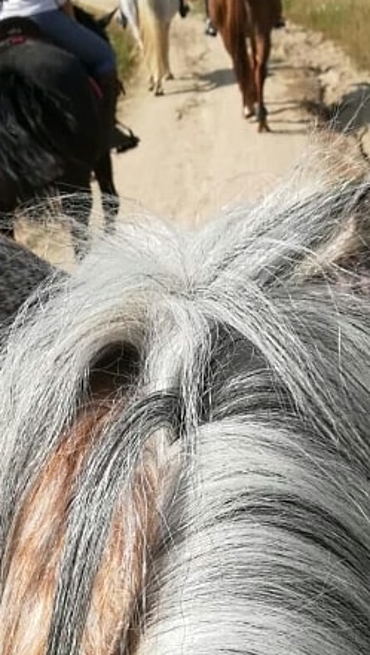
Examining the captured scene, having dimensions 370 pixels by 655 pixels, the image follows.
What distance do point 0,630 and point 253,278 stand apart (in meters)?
0.63

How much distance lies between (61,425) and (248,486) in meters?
0.34

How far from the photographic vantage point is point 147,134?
1191 centimetres

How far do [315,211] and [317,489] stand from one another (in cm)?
58

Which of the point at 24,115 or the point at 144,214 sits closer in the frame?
the point at 144,214

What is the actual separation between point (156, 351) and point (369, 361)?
316 mm

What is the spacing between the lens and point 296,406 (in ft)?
4.08

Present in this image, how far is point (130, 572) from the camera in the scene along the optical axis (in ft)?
3.64

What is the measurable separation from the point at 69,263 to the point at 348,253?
0.92 metres

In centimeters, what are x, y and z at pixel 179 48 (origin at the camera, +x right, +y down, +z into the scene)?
(-11, -548, 1780)

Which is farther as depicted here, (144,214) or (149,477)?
(144,214)

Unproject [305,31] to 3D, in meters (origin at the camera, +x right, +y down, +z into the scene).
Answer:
(2.30, -5.65, 17.14)

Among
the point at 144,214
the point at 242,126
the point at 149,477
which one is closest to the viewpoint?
the point at 149,477

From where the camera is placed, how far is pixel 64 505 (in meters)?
1.26

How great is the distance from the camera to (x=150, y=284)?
4.56ft

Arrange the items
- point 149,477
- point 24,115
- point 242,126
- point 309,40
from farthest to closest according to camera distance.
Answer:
point 309,40 → point 242,126 → point 24,115 → point 149,477

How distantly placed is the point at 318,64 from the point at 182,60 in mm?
3426

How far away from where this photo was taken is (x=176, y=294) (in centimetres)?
137

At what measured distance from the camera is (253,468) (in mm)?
1137

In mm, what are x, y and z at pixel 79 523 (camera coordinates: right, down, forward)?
(-134, 251, 1171)

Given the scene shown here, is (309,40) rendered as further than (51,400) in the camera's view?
Yes

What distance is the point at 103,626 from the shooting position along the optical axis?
1110 mm

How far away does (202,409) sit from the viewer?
1.24 m
